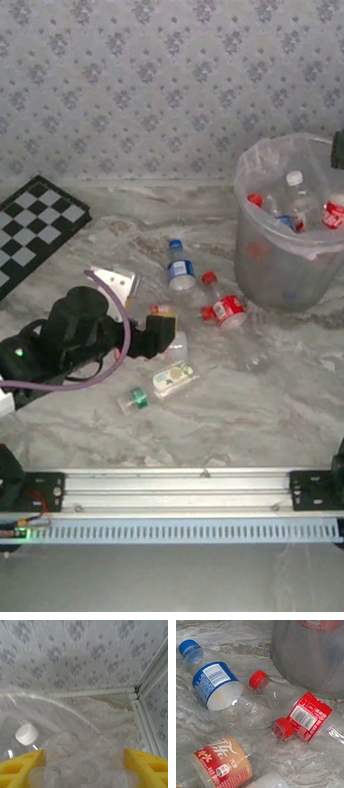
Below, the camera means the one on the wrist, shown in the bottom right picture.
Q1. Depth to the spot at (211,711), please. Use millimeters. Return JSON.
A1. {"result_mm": 331}

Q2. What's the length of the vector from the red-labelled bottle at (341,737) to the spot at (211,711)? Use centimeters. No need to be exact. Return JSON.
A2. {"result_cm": 18}

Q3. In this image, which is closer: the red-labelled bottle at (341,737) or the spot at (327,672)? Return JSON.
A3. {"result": "red-labelled bottle at (341,737)"}

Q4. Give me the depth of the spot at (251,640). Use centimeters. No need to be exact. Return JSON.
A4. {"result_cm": 47}

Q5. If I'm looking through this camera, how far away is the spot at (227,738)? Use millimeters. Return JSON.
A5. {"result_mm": 282}

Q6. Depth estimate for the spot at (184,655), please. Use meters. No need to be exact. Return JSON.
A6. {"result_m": 0.38}

